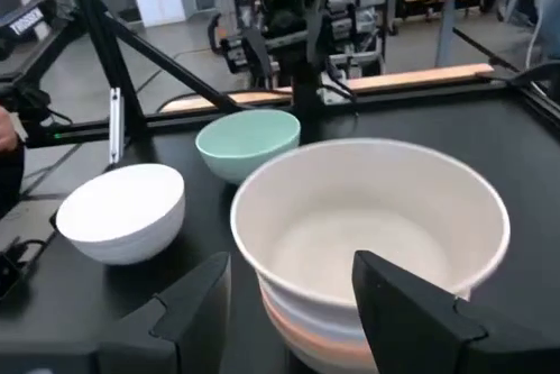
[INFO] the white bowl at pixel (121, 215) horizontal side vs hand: Left
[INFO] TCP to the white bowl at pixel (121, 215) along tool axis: 0.348 m
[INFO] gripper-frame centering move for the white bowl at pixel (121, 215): 0.189 m to the left / 0.126 m down
